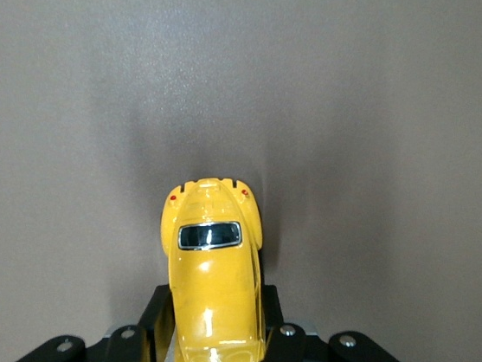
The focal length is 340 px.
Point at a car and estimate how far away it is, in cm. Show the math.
Pixel: (211, 227)
Edges: (168, 283), (260, 280)
Size in pixels = sqrt((260 - 168)^2 + (283 - 280)^2) = 92 px
Physical size ≈ 3.8 cm
Depth = focal length * physical size / size in pixels = 340 * 3.8 / 92 = 14.0 cm
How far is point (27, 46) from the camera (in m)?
0.157
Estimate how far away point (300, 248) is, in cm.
17.6
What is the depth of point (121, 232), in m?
0.171
